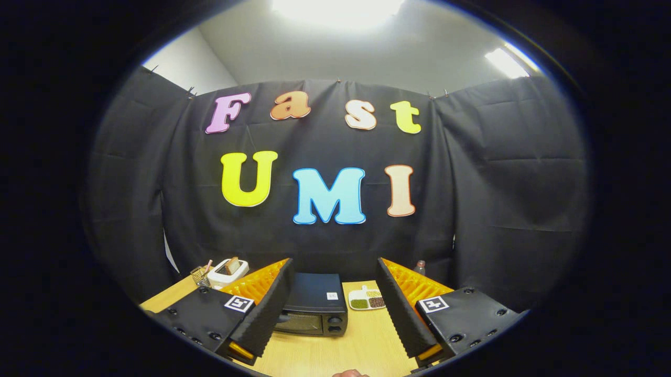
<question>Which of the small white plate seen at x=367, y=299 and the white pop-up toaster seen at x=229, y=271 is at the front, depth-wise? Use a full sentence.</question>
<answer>The nearer to the camera, of the small white plate seen at x=367, y=299 and the white pop-up toaster seen at x=229, y=271, is the white pop-up toaster.</answer>
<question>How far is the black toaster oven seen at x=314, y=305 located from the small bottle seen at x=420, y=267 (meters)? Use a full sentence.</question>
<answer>distance from the black toaster oven seen at x=314, y=305 to the small bottle seen at x=420, y=267 is roughly 0.443 m</answer>
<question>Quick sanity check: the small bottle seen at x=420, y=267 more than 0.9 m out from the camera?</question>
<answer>No.</answer>
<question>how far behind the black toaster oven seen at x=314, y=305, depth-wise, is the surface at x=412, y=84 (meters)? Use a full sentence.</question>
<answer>With the black toaster oven seen at x=314, y=305 set to zero depth, the surface at x=412, y=84 sits at 0.653 m.</answer>
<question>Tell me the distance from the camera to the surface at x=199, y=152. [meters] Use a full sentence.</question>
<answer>The distance between the camera and the surface at x=199, y=152 comes out to 0.697 m.</answer>
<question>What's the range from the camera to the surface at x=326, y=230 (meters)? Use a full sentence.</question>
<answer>From the viewpoint of this photo, the surface at x=326, y=230 is 0.785 m away.</answer>
